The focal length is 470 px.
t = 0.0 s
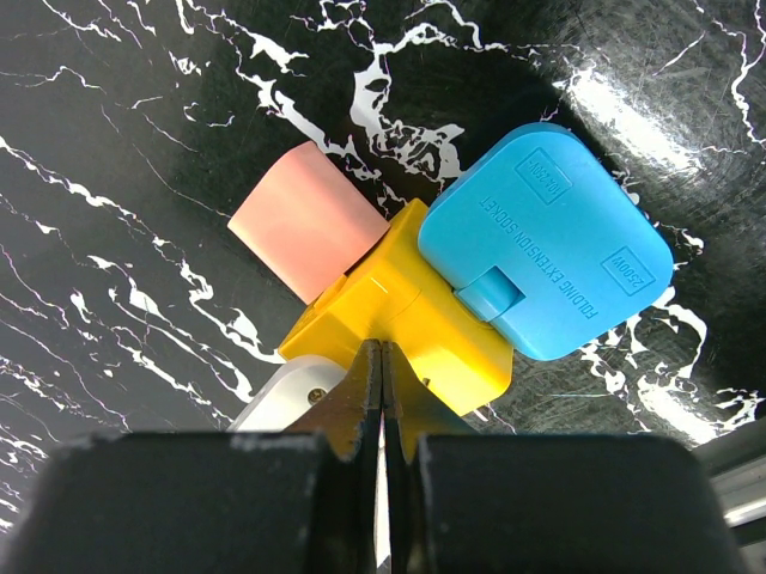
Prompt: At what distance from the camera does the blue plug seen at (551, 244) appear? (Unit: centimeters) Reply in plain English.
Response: Approximately 13.5 cm.

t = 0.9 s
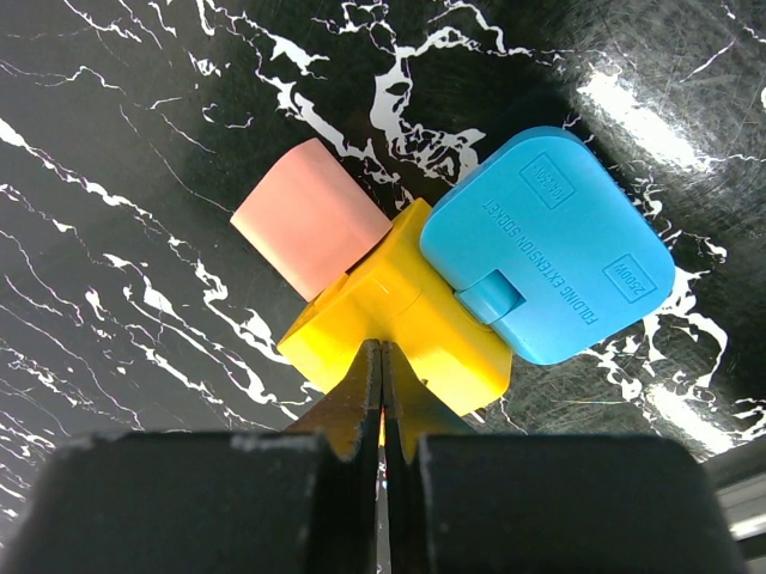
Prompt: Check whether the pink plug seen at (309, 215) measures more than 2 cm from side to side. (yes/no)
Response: yes

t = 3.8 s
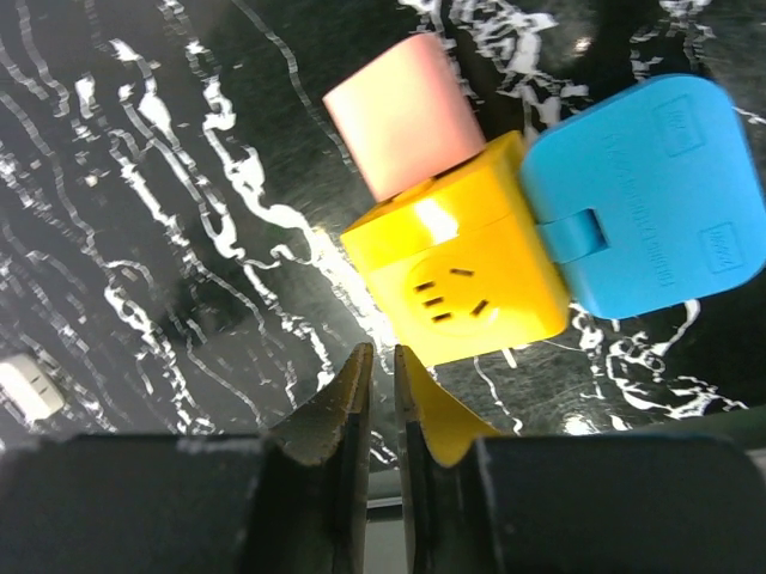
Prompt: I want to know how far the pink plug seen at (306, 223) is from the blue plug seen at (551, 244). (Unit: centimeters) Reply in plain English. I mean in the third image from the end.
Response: The distance is about 7.8 cm.

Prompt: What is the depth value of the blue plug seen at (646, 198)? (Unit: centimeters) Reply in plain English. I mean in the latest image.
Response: Roughly 13.4 cm.

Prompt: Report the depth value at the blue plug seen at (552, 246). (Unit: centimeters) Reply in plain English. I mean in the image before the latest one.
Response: Approximately 13.4 cm.

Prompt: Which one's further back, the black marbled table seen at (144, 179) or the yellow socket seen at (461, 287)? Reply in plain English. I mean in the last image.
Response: I think the black marbled table.

